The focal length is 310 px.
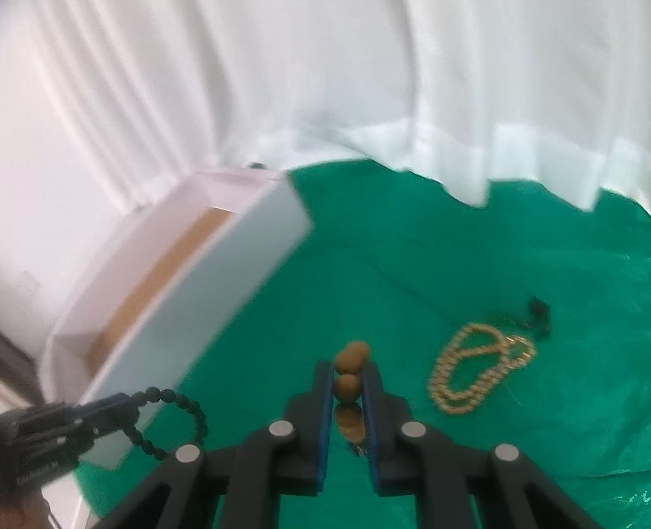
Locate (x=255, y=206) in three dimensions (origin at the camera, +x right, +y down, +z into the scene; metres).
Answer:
(-0.090, -0.075, 0.378)

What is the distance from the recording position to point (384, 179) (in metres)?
0.49

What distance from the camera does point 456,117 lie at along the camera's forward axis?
0.33 m

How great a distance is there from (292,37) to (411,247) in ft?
1.27

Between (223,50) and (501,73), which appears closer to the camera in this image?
(501,73)

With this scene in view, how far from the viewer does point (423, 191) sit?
1.429 feet

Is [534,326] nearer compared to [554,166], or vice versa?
[534,326]

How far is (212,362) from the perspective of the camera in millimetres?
355

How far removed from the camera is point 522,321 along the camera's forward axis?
25.1cm

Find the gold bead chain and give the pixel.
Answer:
[480, 367]

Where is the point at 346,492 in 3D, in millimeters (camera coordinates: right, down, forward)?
(15, 193, 206)

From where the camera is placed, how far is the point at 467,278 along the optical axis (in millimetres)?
309

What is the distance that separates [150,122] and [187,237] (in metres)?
0.37

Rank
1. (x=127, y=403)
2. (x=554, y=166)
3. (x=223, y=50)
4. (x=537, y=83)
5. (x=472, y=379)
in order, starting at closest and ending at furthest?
(x=127, y=403), (x=472, y=379), (x=537, y=83), (x=554, y=166), (x=223, y=50)

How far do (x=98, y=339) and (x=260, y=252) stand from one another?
0.44 m

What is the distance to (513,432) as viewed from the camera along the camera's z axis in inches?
7.43

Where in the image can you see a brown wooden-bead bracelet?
[349, 367]

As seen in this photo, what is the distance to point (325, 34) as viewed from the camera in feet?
1.22

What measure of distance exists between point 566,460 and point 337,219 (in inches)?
16.60
